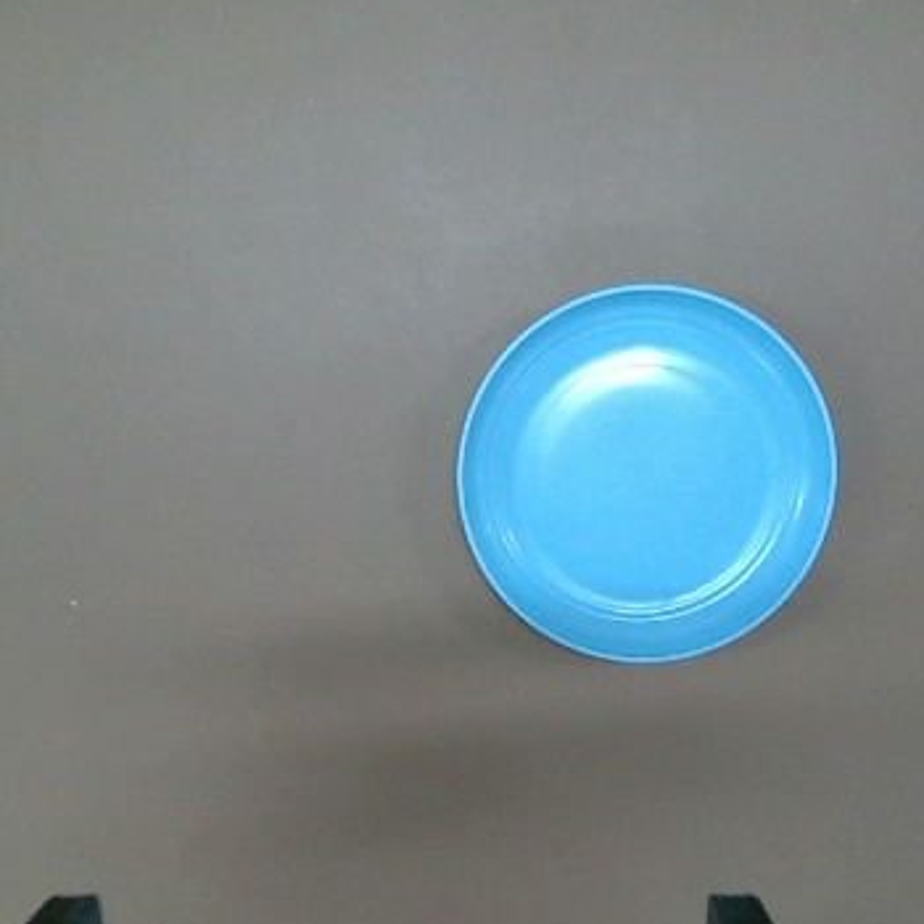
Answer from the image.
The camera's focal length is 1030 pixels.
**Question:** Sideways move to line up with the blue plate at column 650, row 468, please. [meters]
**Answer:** Right: 0.105 m

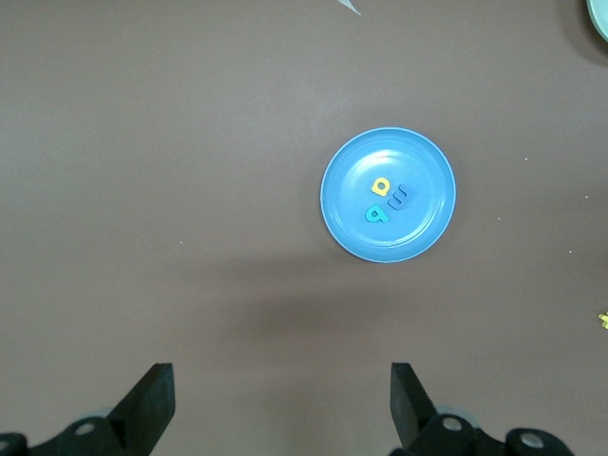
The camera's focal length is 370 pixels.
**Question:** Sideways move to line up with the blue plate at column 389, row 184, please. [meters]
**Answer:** Right: 0.134 m

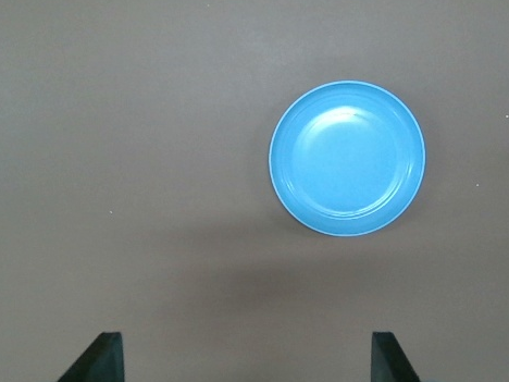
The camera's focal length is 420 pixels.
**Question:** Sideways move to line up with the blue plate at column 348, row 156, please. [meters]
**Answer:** Right: 0.105 m

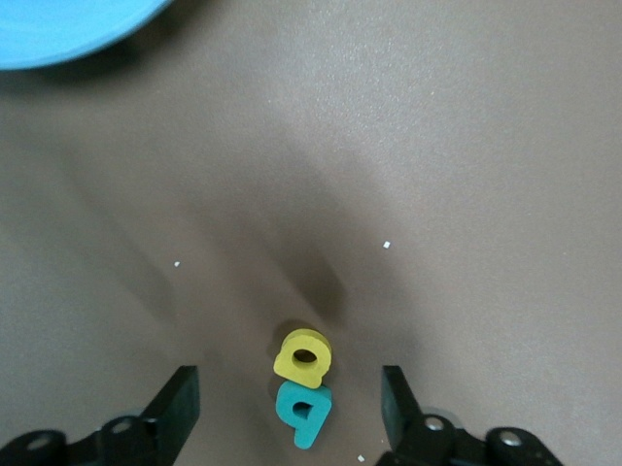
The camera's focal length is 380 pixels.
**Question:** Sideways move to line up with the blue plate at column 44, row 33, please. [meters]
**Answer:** Left: 0.089 m

